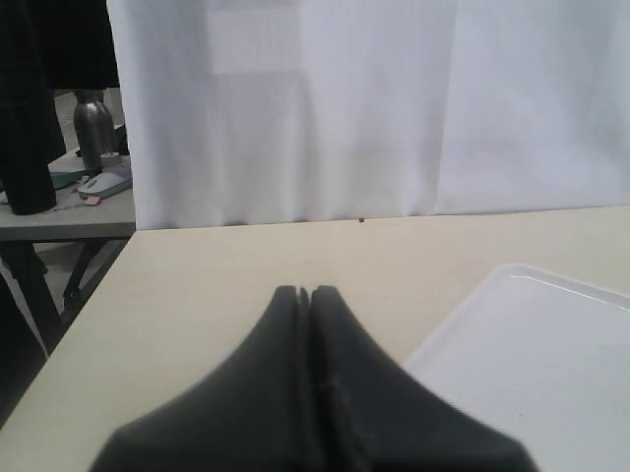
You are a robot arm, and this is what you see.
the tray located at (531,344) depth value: 17.1 inches
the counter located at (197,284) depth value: 22.1 inches
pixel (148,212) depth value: 27.3 inches
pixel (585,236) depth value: 23.9 inches
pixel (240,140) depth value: 25.5 inches
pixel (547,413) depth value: 14.3 inches
